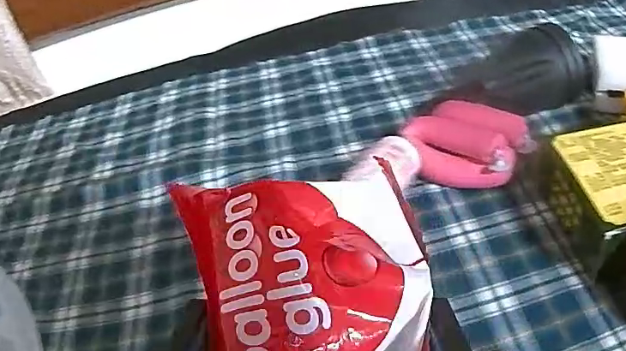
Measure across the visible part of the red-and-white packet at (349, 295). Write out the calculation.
Actual size ~ 4.9 cm
Edges: (207, 313), (432, 285)
Size in pixels = sqrt((432 - 207)**2 + (313 - 285)**2) = 227 px
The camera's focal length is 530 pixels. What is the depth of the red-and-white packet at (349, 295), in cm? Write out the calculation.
Distance from the camera = focal length * actual size / size in pixels = 530 * 4.9 / 227 = 11.4 cm
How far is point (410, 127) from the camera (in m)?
0.268
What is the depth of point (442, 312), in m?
0.111
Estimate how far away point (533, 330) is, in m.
0.189
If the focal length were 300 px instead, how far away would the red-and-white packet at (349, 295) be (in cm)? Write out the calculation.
Distance from the camera = focal length * actual size / size in pixels = 300 * 4.9 / 227 = 6.5 cm
